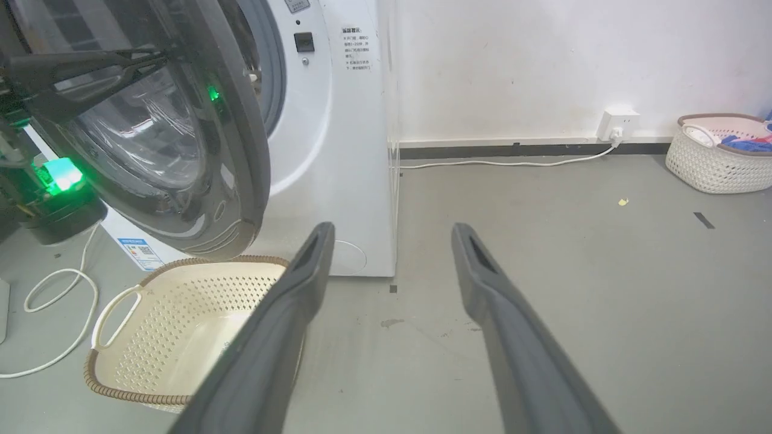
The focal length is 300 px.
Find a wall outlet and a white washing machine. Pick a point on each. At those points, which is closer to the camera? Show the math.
Wall outlet: pixel (620, 116), depth ~ 88.2 cm
White washing machine: pixel (272, 80), depth ~ 39.9 cm
Depths: 39.9 < 88.2
Closer to the camera: white washing machine
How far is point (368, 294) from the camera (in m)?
0.649
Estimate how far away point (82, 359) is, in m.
0.564
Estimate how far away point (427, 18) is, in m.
0.781
